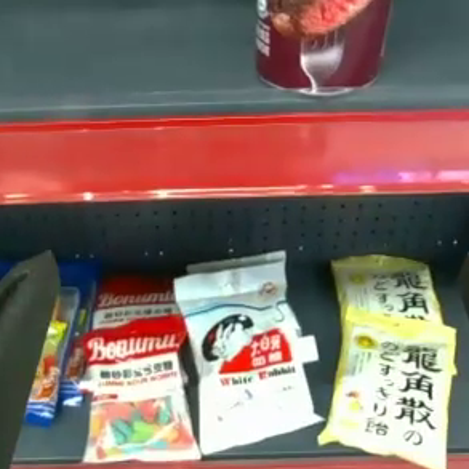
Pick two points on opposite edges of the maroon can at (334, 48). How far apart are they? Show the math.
True size ≈ 6.3 cm
Edge pixels: (256, 48), (384, 48)
Size in the image = 384 − 256 = 128 px
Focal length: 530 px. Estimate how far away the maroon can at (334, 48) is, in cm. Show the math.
Distance = focal length × true size / size in the image = 530 × 6.3 / 128 = 26.1 cm
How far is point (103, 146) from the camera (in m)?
0.27
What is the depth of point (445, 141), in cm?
26.7
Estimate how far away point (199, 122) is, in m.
0.26
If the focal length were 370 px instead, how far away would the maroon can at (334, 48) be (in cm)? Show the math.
Distance = focal length × true size / size in the image = 370 × 6.3 / 128 = 18.2 cm
